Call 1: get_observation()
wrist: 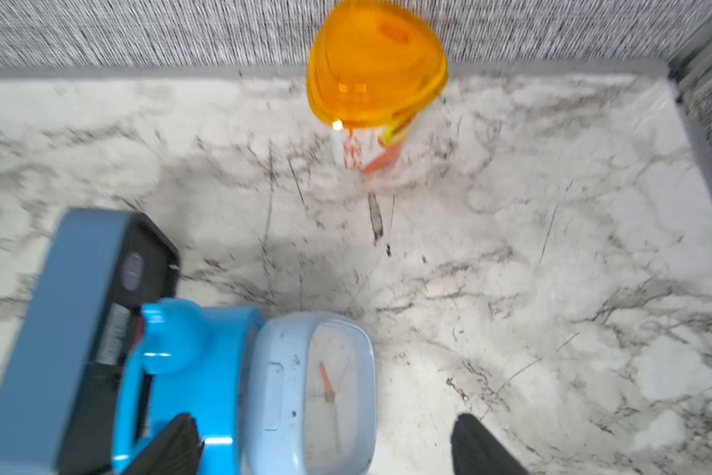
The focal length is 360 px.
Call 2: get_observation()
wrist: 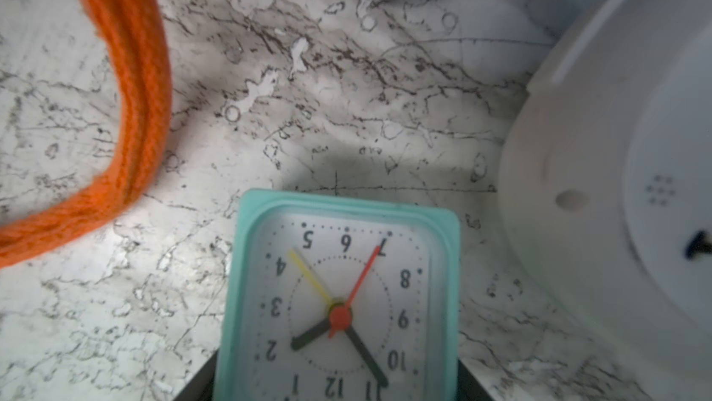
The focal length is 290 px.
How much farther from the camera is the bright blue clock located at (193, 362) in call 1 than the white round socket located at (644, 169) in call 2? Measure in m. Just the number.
0.12
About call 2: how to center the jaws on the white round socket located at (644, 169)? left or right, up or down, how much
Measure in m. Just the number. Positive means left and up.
[-0.07, +0.06]
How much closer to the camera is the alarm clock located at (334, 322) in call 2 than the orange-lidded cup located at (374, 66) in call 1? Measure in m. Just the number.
0.16
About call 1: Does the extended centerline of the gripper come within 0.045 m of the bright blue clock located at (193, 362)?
no
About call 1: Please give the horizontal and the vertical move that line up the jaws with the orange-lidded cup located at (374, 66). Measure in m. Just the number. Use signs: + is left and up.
[-0.03, +0.07]
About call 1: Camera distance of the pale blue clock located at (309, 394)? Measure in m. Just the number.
0.20
